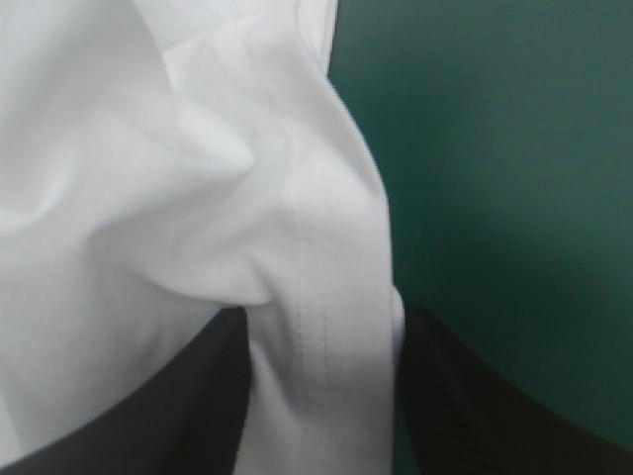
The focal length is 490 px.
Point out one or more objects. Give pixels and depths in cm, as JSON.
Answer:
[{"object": "stitched sleeve hem", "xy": [316, 297], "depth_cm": 11.7}]

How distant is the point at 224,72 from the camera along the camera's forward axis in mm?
117

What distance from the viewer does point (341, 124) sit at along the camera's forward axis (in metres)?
0.117

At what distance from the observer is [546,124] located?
11.3 centimetres

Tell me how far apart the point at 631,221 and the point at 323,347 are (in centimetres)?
7.7

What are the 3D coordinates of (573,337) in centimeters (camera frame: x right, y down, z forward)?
(6.3, 3.0, 12.2)

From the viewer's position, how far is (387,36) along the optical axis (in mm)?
114

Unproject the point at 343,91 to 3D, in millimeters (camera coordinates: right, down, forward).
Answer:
(7, -30, 118)

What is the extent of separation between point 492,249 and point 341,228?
0.038 metres

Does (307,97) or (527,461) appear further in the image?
(307,97)

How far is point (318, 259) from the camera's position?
0.383ft

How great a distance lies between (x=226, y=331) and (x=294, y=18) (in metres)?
0.073

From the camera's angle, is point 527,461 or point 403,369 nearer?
point 527,461

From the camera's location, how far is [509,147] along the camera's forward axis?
11.5 centimetres

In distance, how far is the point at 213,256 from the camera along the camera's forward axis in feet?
0.392

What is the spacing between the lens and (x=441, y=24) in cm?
11.2

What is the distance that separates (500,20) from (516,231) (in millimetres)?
49
